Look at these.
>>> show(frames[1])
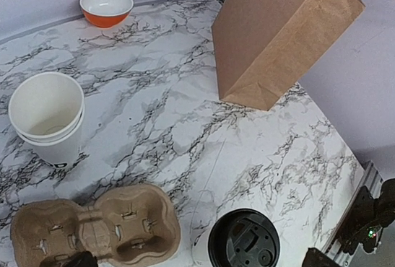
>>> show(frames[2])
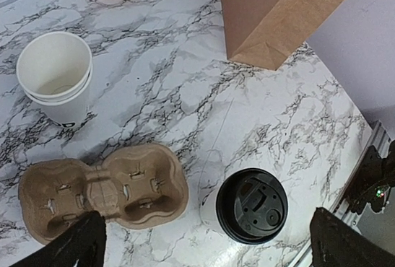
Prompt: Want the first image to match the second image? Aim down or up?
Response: down

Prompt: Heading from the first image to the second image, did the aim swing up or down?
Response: down

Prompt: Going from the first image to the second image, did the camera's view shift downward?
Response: yes

